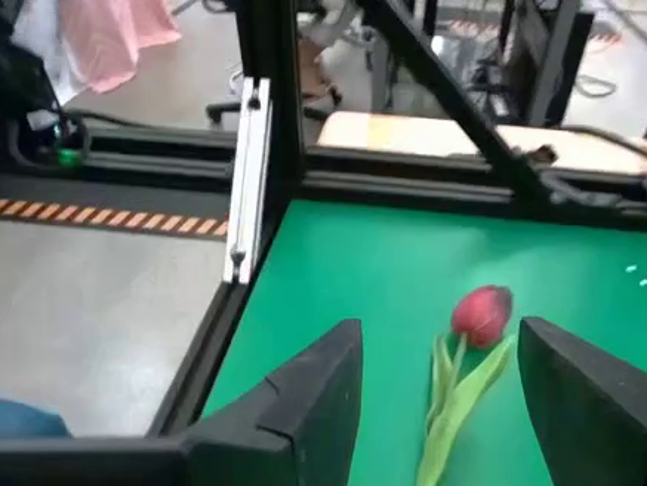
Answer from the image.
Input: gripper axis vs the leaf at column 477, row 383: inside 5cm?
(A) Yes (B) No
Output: (B)
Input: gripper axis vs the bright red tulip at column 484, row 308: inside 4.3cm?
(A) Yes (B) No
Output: (B)
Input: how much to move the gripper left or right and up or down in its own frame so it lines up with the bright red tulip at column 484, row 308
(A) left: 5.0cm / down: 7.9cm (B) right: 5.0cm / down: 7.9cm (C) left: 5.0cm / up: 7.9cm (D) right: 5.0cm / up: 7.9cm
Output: (B)
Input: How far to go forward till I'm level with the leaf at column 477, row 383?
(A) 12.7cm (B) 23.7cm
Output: (A)
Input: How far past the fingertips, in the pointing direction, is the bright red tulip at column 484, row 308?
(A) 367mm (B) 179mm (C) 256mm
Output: (B)
